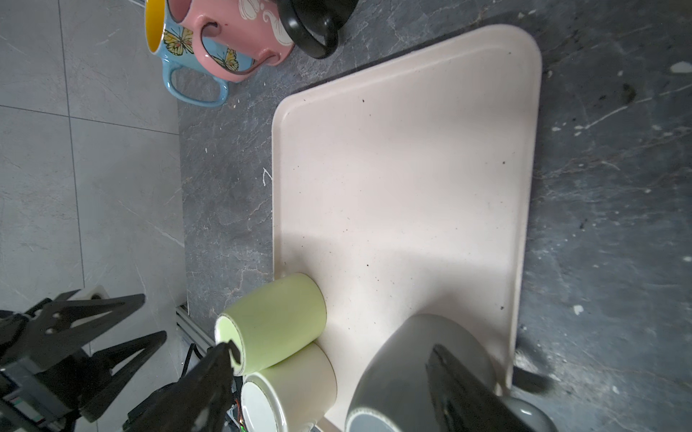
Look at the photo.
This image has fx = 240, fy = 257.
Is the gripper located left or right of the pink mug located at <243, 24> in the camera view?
right

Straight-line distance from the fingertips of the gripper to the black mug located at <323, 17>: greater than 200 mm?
yep

